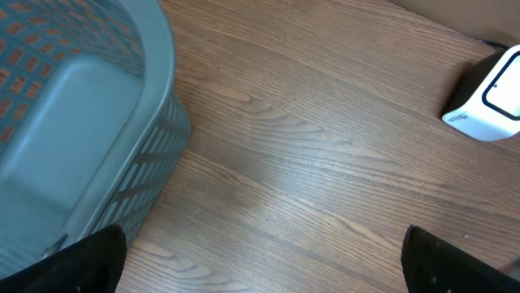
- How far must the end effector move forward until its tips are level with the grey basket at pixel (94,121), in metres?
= 0.335
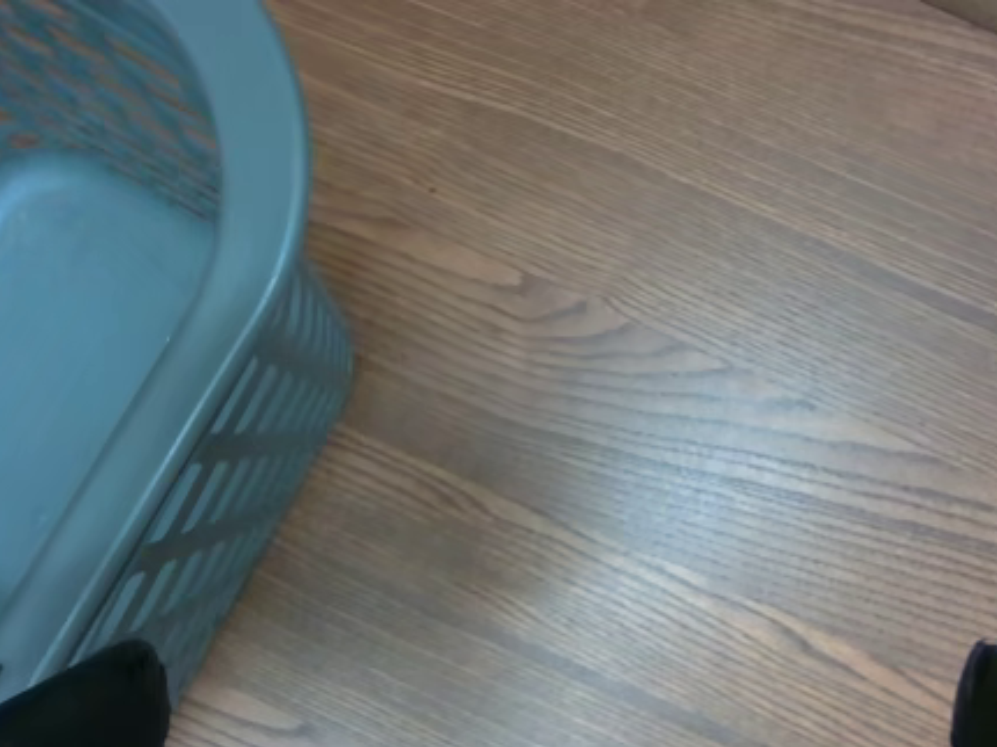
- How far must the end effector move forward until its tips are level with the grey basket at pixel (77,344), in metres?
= 0.335
